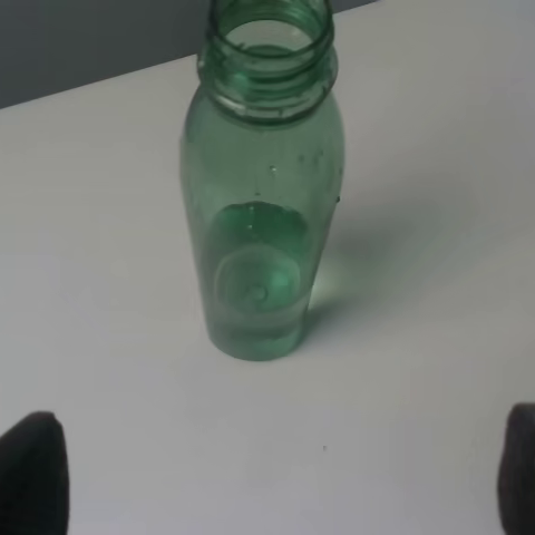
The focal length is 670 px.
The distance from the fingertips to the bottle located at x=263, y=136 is 5.0 in.
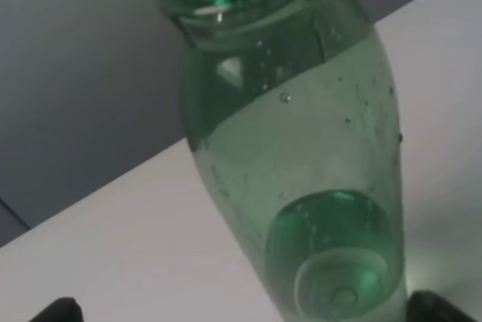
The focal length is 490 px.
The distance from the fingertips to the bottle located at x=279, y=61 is 2.5 in.
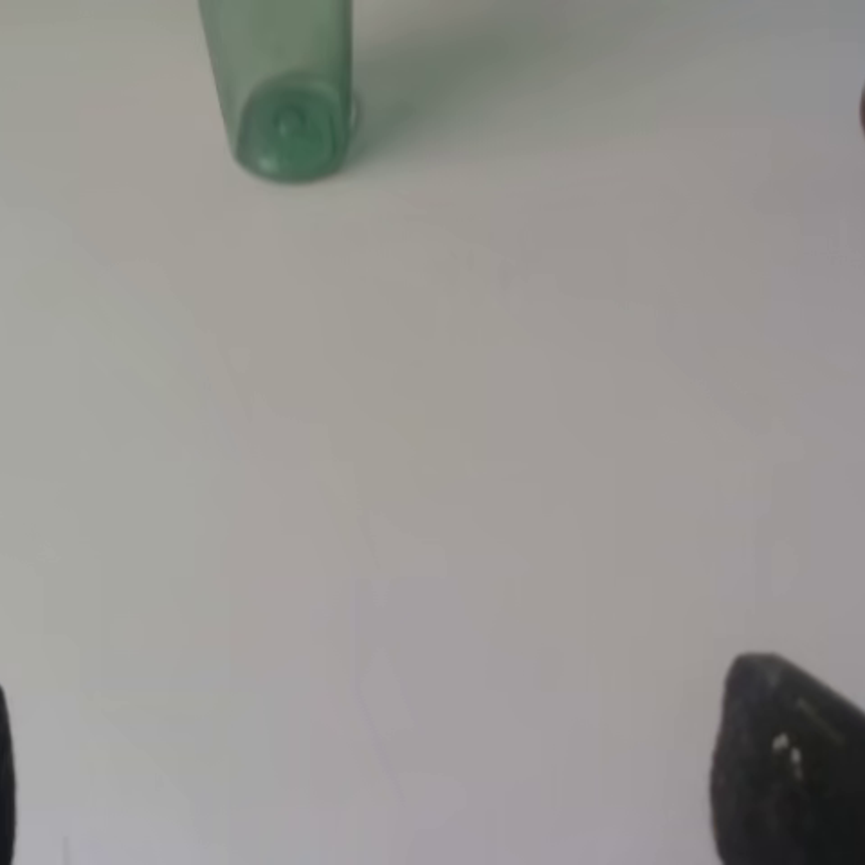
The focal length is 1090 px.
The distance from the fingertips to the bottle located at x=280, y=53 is 14.3 in.
